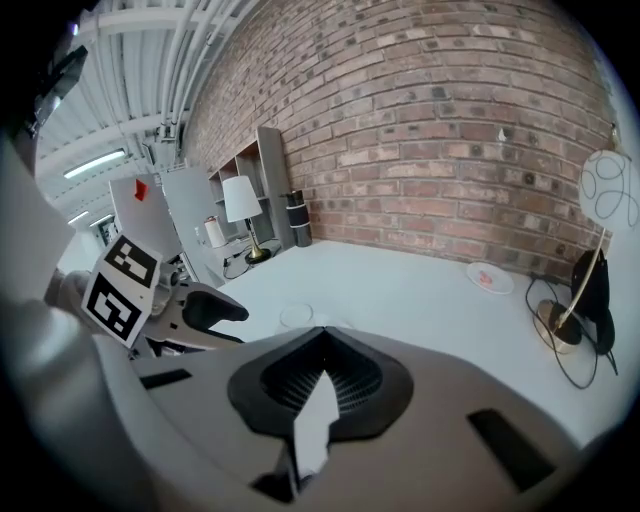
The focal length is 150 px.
deeper of pixel (414, 139) and pixel (285, 184): pixel (285, 184)
deeper of pixel (404, 177) and pixel (384, 201): pixel (384, 201)
3D distance between pixel (285, 184) and pixel (404, 177): 538 millimetres
depth of pixel (378, 120): 375 millimetres
range pixel (414, 139) to pixel (378, 120): 132 millimetres
distance camera to pixel (246, 290): 453 millimetres
pixel (290, 279) z distance from camera: 480 millimetres
